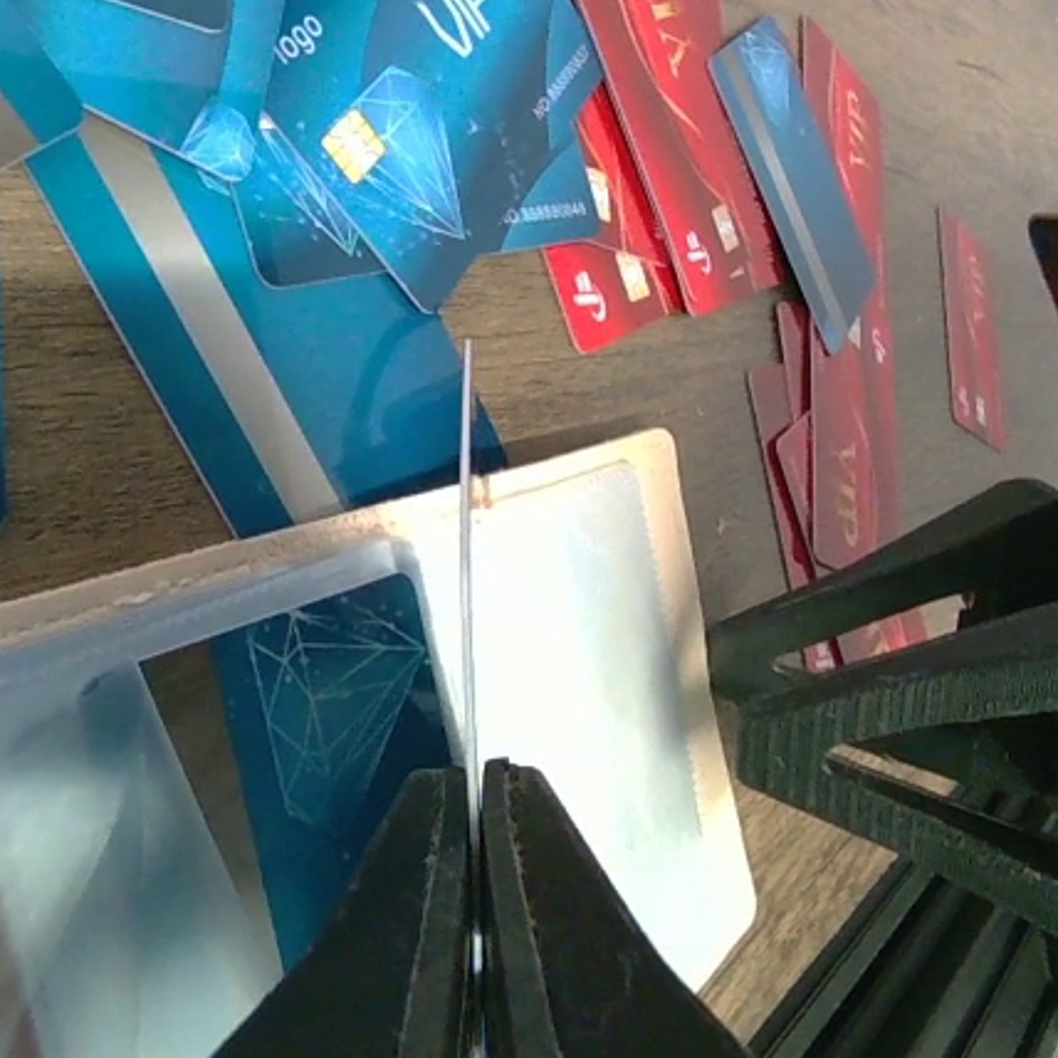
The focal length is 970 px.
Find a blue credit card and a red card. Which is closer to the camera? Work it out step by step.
Blue credit card: at (752, 70), depth ≈ 25.7 cm
Red card: at (967, 297), depth ≈ 36.9 cm
Compare the depths: 25.7 < 36.9
Answer: blue credit card
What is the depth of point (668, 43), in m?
0.226
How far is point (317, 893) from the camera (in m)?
0.124
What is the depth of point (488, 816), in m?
0.080
